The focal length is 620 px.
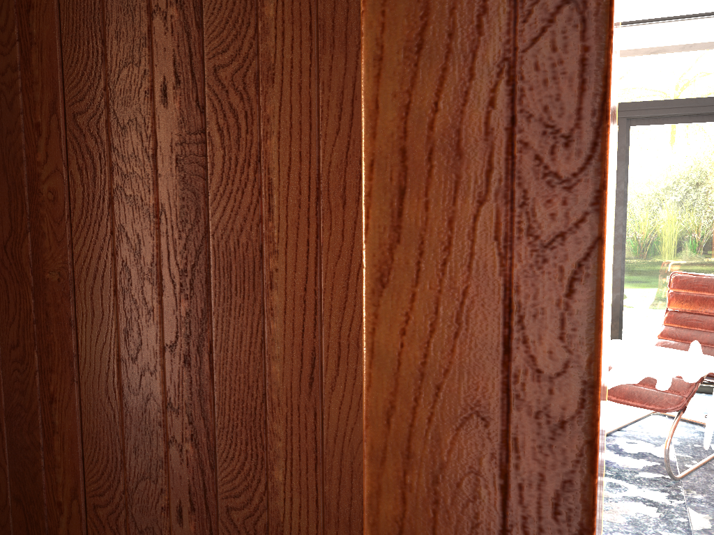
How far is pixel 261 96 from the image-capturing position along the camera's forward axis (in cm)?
111

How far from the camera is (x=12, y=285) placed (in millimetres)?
1400

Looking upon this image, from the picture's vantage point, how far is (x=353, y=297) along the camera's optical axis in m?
1.07

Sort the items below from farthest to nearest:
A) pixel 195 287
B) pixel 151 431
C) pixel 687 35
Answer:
1. pixel 687 35
2. pixel 151 431
3. pixel 195 287

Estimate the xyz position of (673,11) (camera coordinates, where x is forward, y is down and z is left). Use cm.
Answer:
(406, -168, -208)

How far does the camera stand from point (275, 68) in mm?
1090

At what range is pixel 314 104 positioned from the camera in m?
1.07

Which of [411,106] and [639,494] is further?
[639,494]

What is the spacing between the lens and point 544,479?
382mm

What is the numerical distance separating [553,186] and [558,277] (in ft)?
0.18

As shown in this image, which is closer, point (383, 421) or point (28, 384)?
point (383, 421)

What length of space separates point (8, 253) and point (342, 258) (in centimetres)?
83

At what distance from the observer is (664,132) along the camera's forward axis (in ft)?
14.1

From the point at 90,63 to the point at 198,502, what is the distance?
0.91 m

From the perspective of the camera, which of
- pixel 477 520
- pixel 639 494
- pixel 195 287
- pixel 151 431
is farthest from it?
pixel 639 494

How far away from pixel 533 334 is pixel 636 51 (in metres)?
4.58

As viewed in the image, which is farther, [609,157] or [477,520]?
[477,520]

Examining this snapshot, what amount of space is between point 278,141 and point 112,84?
15.7 inches

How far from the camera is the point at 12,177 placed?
1368 mm

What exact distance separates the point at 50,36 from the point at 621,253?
4.11 meters

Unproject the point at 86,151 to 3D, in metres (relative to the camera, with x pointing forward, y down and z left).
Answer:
(1.28, -0.24, 0.56)

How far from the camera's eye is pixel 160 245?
123 cm

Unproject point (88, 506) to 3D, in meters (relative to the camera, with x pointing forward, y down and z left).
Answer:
(1.37, 0.53, 0.60)
